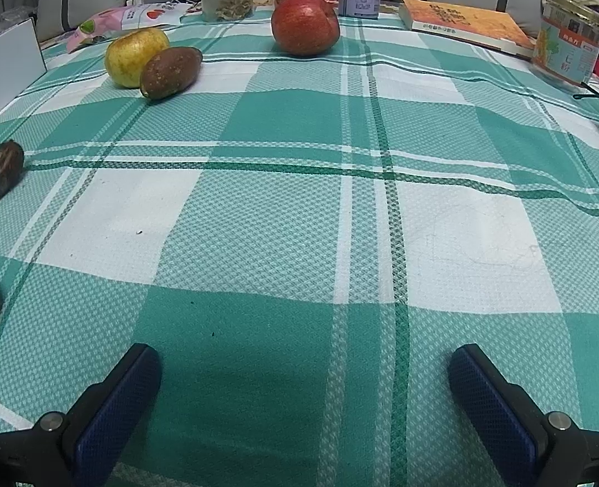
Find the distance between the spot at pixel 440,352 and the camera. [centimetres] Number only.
11.1

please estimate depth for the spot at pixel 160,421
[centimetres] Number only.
9.5

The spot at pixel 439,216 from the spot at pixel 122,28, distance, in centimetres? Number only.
56.7

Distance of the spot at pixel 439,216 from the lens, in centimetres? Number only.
15.4

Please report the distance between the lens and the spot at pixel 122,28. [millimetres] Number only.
427

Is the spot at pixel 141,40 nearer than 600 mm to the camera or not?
yes

